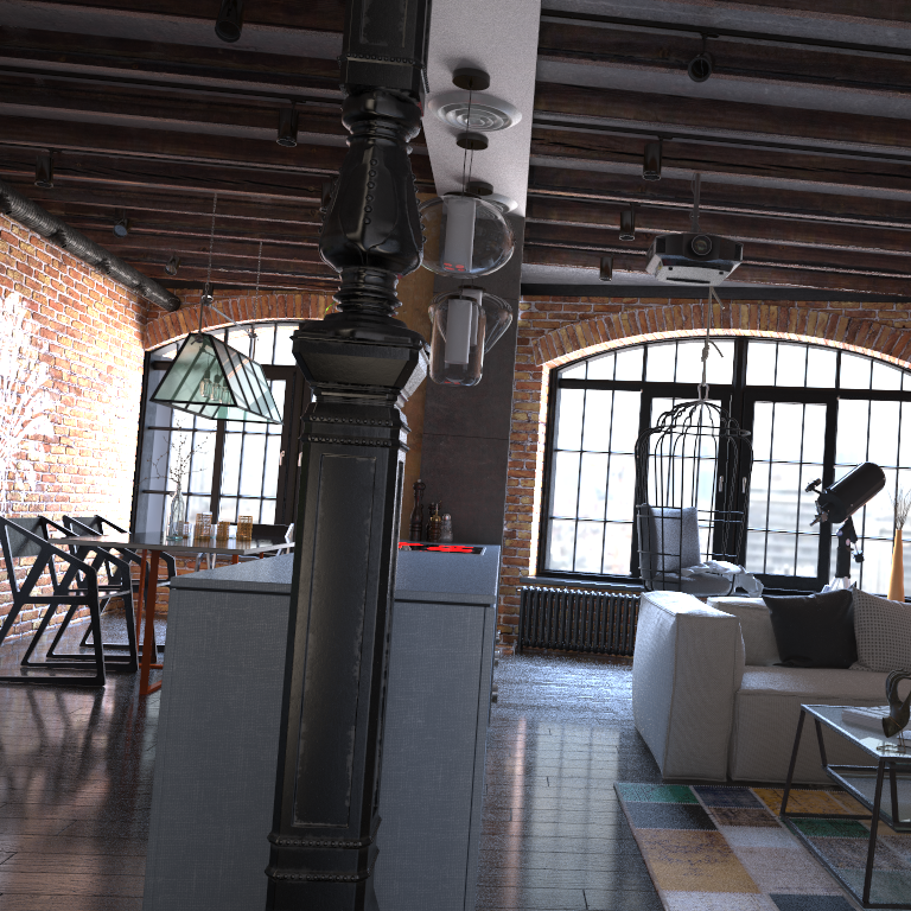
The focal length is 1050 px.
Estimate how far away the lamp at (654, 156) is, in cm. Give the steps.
Endpoints: (654, 140), (652, 181)
True span ≈ 18.5 cm
Span in the image = sqrt((654 - 652)^2 + (181 - 140)^2) = 41 px
Depth = focal length * true span / span in the image = 1050 * 18.5 / 41 = 473.8 cm
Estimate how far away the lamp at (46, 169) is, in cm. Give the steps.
Endpoints: (46, 150), (44, 189)
True span ≈ 19.8 cm
Span in the image = sqrt((46 - 44)^2 + (189 - 150)^2) = 39 px
Depth = focal length * true span / span in the image = 1050 * 19.8 / 39 = 533.1 cm
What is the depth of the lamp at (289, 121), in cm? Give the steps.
Endpoints: (291, 101), (287, 147)
True span ≈ 20.1 cm
Span in the image = sqrt((291 - 287)^2 + (147 - 101)^2) = 46 px
Depth = focal length * true span / span in the image = 1050 * 20.1 / 46 = 458.8 cm
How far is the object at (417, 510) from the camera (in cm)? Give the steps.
Endpoints: (418, 479), (415, 542)
True span ≈ 28.7 cm
Span in the image = sqrt((418 - 415)^2 + (542 - 479)^2) = 63 px
Depth = focal length * true span / span in the image = 1050 * 28.7 / 63 = 478.3 cm
